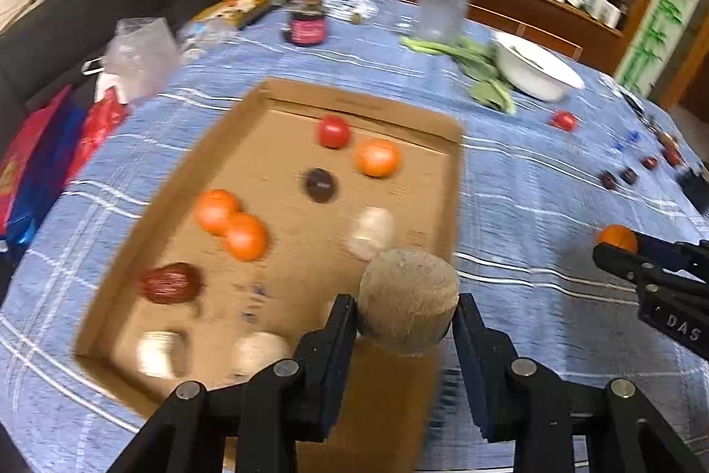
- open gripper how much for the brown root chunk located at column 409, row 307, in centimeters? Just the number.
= 3.2
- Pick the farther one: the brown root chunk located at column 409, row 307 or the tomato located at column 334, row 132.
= tomato
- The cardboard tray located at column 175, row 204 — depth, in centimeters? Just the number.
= 21.1
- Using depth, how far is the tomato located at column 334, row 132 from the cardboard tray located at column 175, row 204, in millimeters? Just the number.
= 148
